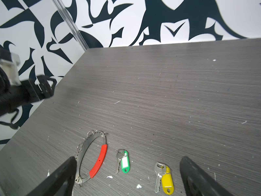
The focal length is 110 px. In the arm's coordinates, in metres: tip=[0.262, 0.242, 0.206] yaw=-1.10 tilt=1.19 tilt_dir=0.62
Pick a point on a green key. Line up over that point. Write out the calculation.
Green key: at (123, 161)
Spot straight below the gripper: (159, 182)
Gap right in the picture ≈ -0.082 m
Gap up in the picture ≈ 0.043 m
Picture right, in the arm's axes = (cos(yaw), sin(yaw)) = (cos(-1.10), sin(-1.10)) = (0.454, -0.891)
Picture up, in the arm's axes = (-sin(yaw), cos(yaw)) = (0.891, 0.454)
Move = gap right · picture right + gap up · picture up = -0.082 · (0.454, -0.891) + 0.043 · (0.891, 0.454) = (0.001, 0.093) m
Target = tip + move = (0.262, 0.242) + (0.001, 0.093) = (0.263, 0.335) m
Distance to move = √(0.001² + 0.093²) = 0.093 m
Already lined up (within 0.02 m)? 0.093 ≥ 0.02, so no
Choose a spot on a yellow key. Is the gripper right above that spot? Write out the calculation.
Yellow key: at (166, 179)
Spot straight below the gripper: (159, 182)
Gap right in the picture ≈ 0.015 m
Gap up in the picture ≈ 0.003 m
Picture right, in the arm's axes = (cos(yaw), sin(yaw)) = (cos(-1.10), sin(-1.10)) = (0.454, -0.891)
Picture up, in the arm's axes = (-sin(yaw), cos(yaw)) = (0.891, 0.454)
Move = gap right · picture right + gap up · picture up = 0.015 · (0.454, -0.891) + 0.003 · (0.891, 0.454) = (0.009, -0.012) m
Target = tip + move = (0.262, 0.242) + (0.009, -0.012) = (0.271, 0.230) m
Distance to move = √(0.009² + (-0.012)²) = 0.015 m
Lined up (within 0.02 m)? 0.015 < 0.02, so yes
